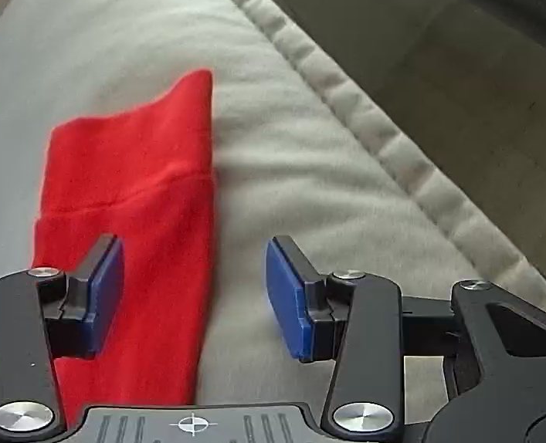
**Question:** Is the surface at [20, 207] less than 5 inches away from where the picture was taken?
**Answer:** no

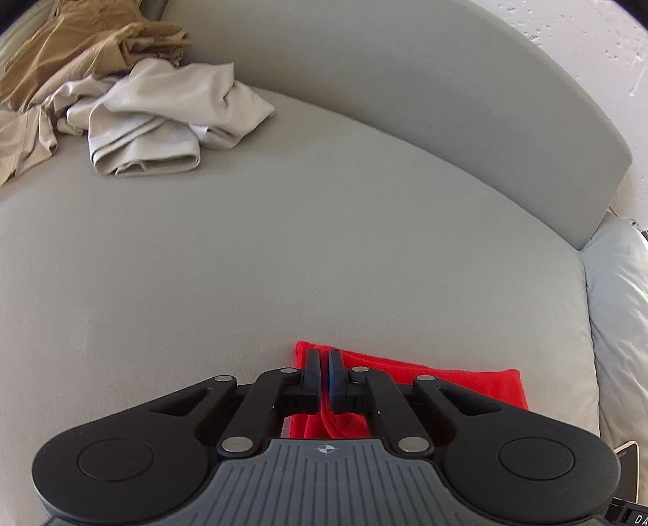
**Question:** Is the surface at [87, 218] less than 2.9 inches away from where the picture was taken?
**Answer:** no

